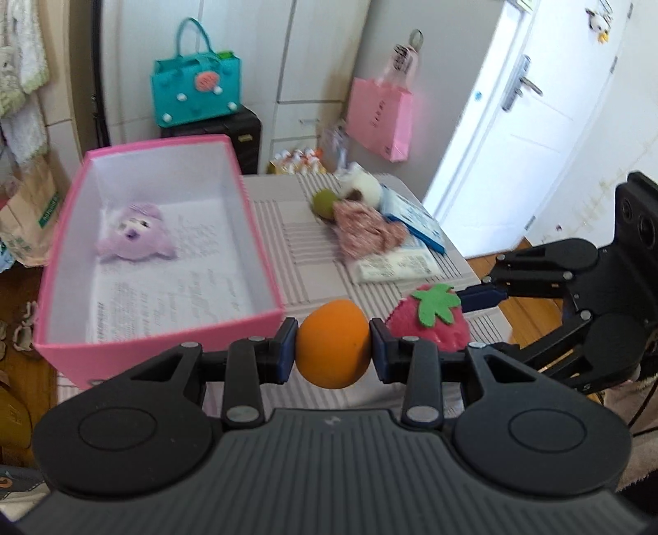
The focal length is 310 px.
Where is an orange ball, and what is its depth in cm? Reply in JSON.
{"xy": [332, 357], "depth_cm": 13.0}
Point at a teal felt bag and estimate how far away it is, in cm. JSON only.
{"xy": [193, 88], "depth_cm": 78.3}
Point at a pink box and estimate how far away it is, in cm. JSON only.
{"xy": [106, 316], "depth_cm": 26.8}
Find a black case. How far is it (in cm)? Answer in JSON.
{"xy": [241, 127], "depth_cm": 94.9}
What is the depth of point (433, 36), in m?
0.814
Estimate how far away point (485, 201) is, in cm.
119.3
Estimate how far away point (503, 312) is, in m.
1.345
